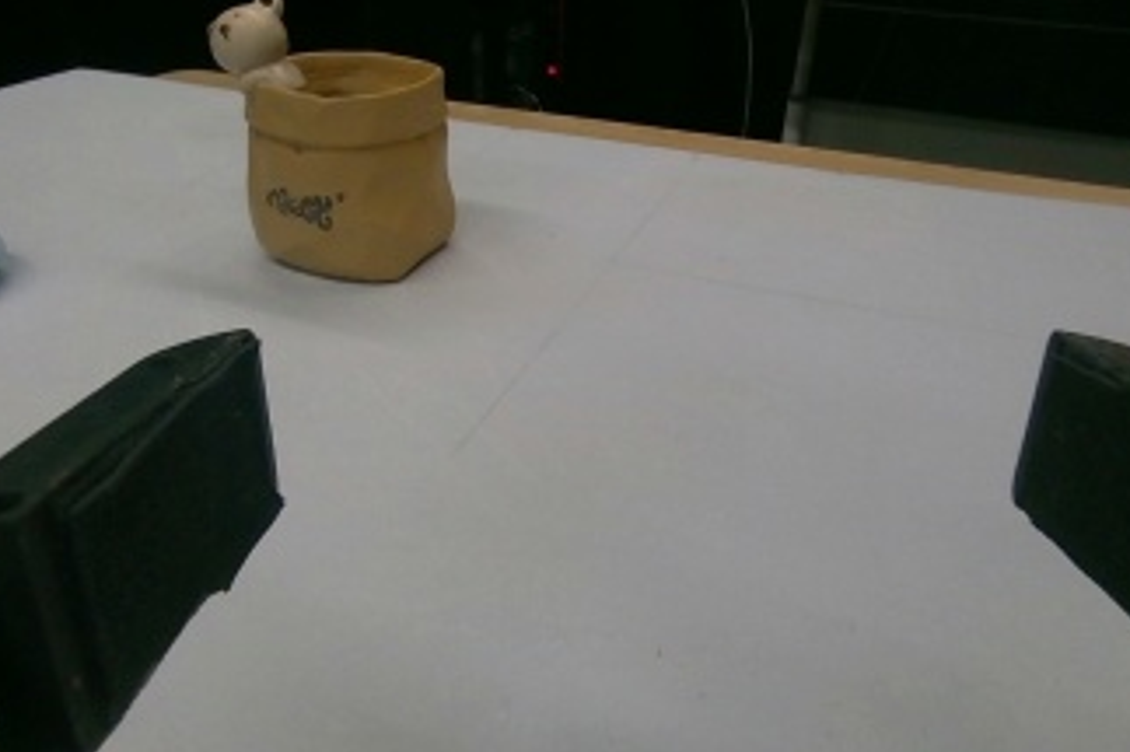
[request] In the real world, how wide is the tan pot?
[reply] 3.1 inches
